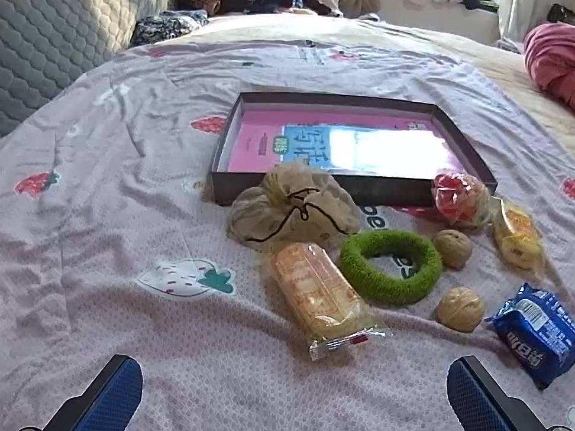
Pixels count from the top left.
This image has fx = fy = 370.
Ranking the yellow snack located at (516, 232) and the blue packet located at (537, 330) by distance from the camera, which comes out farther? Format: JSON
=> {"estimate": "yellow snack"}
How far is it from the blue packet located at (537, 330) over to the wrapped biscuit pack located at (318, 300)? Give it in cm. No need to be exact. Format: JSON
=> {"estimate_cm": 15}
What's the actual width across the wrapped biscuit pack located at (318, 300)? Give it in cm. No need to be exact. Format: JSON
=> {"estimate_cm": 4}
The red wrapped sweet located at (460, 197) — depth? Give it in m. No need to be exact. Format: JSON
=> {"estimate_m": 0.30}
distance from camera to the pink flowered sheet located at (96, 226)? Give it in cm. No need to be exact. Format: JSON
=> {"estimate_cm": 31}
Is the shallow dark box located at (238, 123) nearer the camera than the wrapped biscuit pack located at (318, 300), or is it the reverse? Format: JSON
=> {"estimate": "wrapped biscuit pack"}
